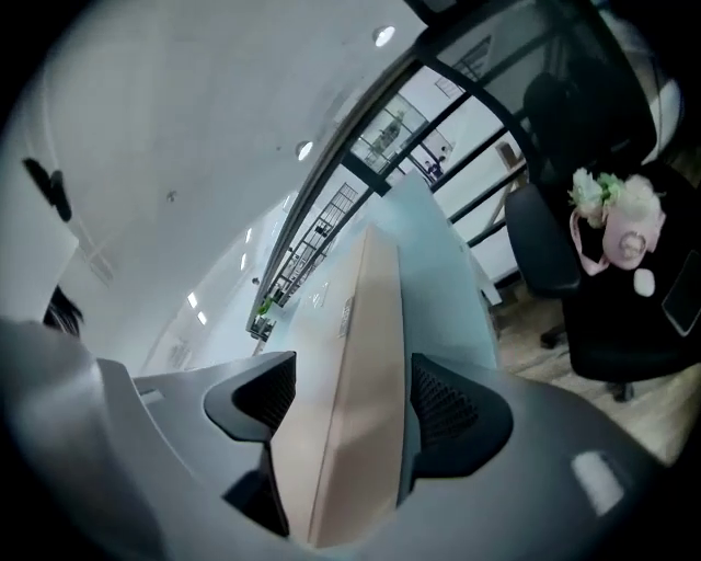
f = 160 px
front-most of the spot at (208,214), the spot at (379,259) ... The spot at (379,259).
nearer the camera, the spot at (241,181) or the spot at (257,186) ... The spot at (241,181).
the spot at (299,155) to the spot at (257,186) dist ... 1.27 m.
